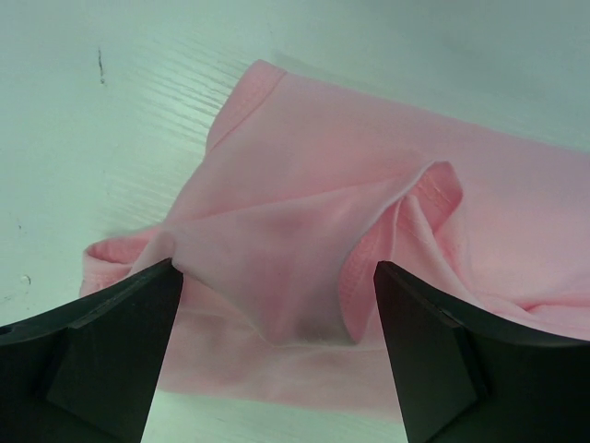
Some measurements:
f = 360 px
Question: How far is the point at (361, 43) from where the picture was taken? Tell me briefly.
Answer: About 18.8 centimeters.

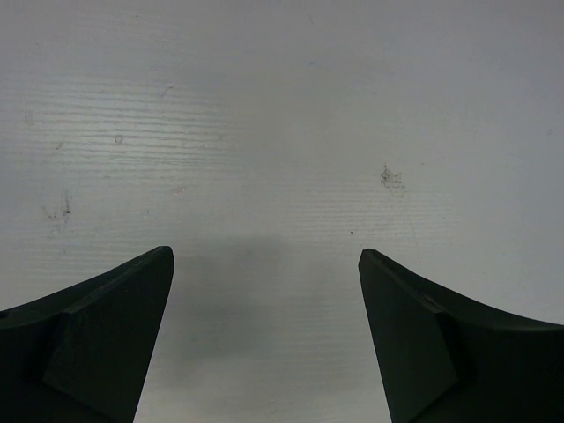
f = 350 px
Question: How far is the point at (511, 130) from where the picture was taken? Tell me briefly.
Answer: About 24.6 centimeters.

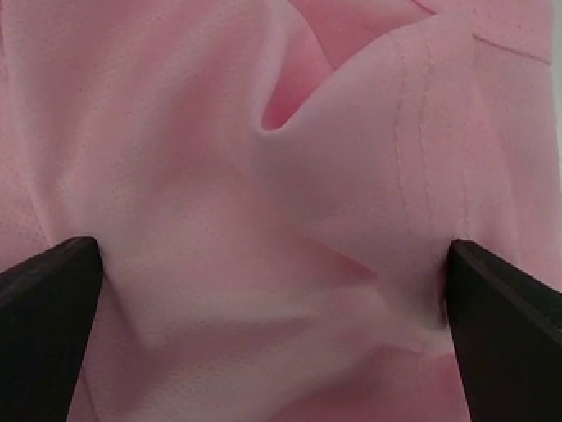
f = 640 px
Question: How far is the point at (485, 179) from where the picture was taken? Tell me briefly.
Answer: About 15.0 centimeters.

